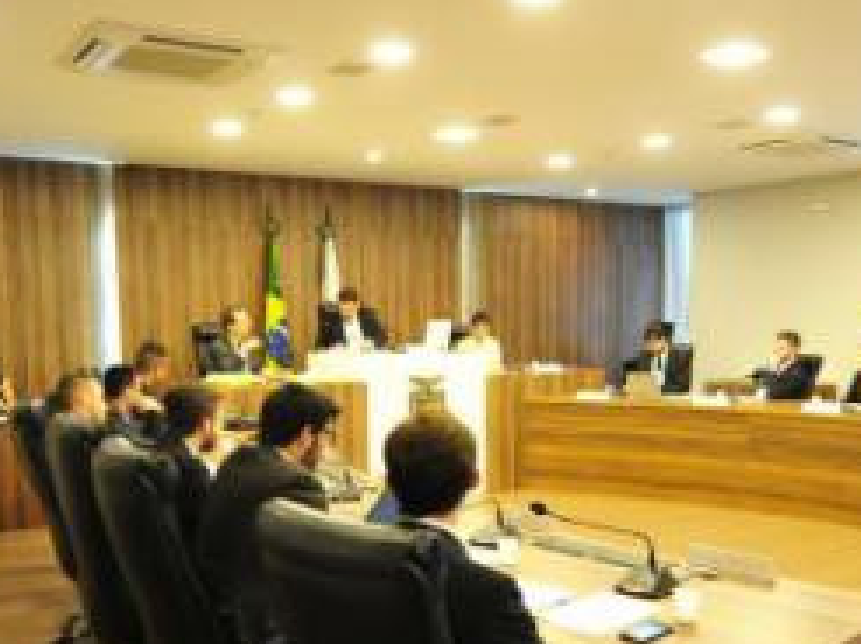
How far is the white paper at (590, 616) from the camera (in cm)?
240.6
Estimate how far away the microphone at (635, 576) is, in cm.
257.0
